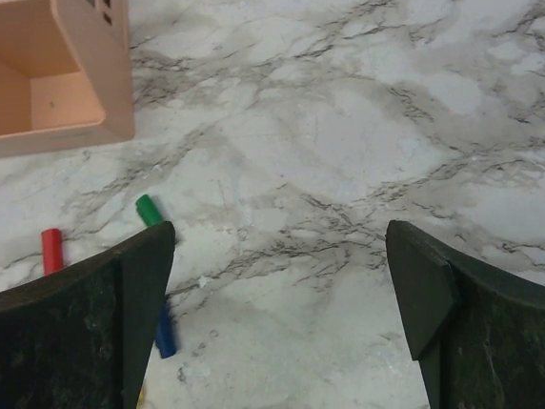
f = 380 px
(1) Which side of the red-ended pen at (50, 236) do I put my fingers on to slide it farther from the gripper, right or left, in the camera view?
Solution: Right
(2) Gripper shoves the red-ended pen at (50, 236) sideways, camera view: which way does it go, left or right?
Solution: Left
